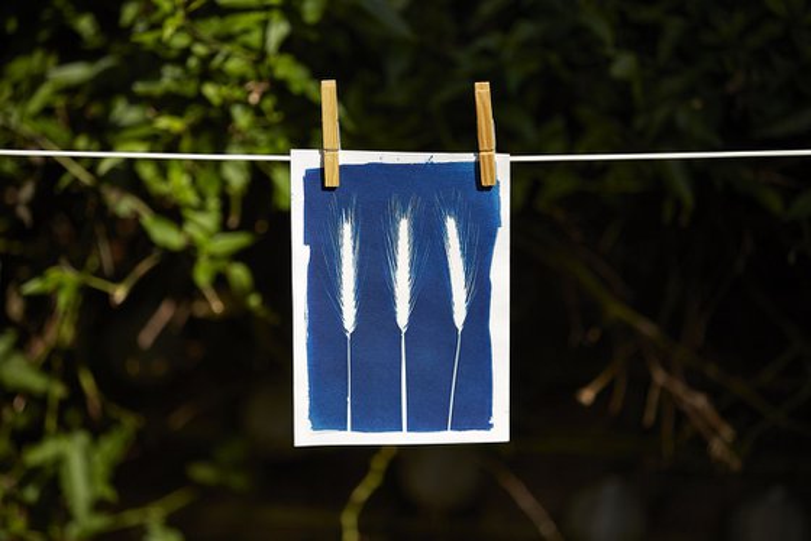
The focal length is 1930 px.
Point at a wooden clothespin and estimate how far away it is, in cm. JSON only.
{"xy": [330, 133], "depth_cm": 130.8}
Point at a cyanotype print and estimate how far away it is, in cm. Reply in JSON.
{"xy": [398, 301], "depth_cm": 132.6}
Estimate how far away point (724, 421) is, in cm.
192.1
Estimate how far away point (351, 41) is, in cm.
171.0
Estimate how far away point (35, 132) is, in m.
1.638
